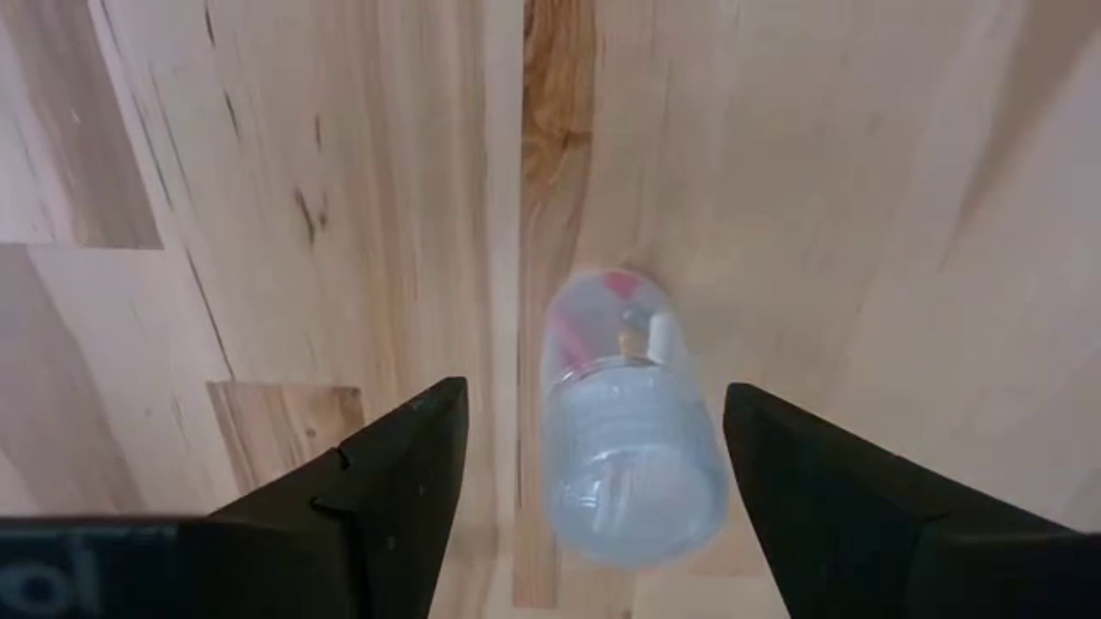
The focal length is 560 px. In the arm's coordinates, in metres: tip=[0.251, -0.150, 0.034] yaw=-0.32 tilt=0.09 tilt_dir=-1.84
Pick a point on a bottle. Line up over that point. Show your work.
Bottle: at (637, 484)
Going straight down, the gripper lands at: (606, 411)
Error right in the picture ≈ 0.005 m
Error up in the picture ≈ -0.010 m
Picture right, in the arm's axes = (cos(yaw), sin(yaw)) = (cos(-0.32), sin(-0.32)) = (0.949, -0.315)
Picture up, in the arm's axes = (-sin(yaw), cos(yaw)) = (0.315, 0.949)
Move = error right × picture right + error up × picture up = 0.005 × (0.949, -0.315) + (-0.010) × (0.315, 0.949) = (0.002, -0.011) m
New position = tip + move = (0.251, -0.150) + (0.002, -0.011) = (0.253, -0.161) m
Distance to move = √(0.002² + (-0.011)²) = 0.011 m
Lined up to begin with (within 0.02 m)? 0.011 < 0.02, so yes
